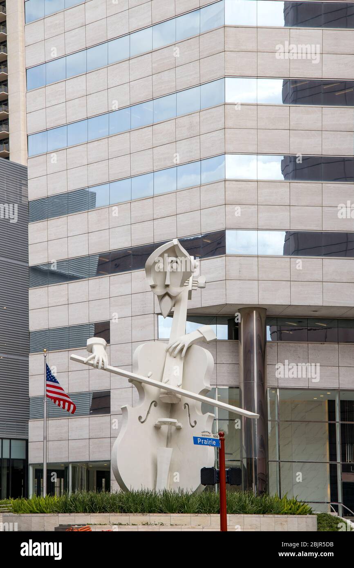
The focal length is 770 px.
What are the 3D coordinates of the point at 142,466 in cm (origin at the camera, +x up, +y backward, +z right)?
(-475, -1992, -90)

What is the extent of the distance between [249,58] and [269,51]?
96 cm

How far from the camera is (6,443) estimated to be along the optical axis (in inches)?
1661

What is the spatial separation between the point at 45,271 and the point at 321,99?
1652 centimetres

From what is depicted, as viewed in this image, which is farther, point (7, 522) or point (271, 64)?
point (271, 64)

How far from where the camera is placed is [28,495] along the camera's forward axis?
42.1 meters

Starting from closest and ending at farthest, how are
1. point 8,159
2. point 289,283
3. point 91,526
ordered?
point 91,526
point 289,283
point 8,159

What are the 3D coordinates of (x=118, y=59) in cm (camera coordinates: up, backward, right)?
(1150, -3925, -300)

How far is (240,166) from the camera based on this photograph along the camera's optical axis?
34406mm

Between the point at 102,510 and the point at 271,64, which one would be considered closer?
the point at 102,510

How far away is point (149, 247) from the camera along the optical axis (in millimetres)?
36594

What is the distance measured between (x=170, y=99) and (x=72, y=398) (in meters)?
15.5

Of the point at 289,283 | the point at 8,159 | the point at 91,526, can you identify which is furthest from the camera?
the point at 8,159

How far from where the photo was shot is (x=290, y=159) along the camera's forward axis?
3462 centimetres

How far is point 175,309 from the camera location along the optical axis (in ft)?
70.6

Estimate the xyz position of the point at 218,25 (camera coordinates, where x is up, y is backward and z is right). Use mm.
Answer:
(11916, -35344, 1912)

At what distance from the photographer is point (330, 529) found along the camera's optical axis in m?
24.5

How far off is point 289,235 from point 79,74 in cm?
1502

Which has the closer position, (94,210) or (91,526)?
(91,526)

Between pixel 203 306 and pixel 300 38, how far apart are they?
42.8 ft

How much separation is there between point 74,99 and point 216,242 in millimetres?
12508

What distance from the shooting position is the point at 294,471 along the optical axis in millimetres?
34594

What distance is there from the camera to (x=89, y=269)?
38.6m
